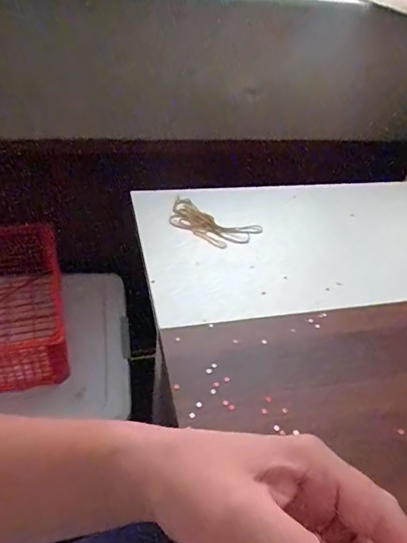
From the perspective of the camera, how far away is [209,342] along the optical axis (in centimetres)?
47.3

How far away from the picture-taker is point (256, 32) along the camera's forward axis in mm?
828

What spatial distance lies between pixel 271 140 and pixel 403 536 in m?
0.996

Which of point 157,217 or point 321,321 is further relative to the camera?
point 157,217

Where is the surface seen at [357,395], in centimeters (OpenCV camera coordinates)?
(16.0, 12.9, 44.2)

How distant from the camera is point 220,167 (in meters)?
1.060

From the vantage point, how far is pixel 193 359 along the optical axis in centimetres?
45.5

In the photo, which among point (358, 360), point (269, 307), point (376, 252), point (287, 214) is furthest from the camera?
point (287, 214)

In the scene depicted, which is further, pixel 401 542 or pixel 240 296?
pixel 240 296

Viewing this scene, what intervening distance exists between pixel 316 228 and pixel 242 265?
6.19 inches

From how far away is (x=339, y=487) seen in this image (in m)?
0.180

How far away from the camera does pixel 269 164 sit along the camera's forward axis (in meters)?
1.111

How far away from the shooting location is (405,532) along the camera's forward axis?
17.2 centimetres

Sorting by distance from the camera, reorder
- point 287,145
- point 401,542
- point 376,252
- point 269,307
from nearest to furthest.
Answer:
point 401,542 < point 269,307 < point 376,252 < point 287,145

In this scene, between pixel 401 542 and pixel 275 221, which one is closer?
pixel 401 542

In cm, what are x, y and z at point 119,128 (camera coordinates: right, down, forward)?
(-15.9, -26.9, 79.6)

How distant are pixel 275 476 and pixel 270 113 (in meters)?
0.959

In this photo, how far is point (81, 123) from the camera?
0.627m

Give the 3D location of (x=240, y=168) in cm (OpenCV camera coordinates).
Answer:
(9.5, -26.5, 109.0)

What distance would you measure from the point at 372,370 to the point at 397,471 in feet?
0.359

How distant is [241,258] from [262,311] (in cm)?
9.6

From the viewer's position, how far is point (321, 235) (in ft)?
2.119

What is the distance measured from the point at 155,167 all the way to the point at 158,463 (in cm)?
80.9
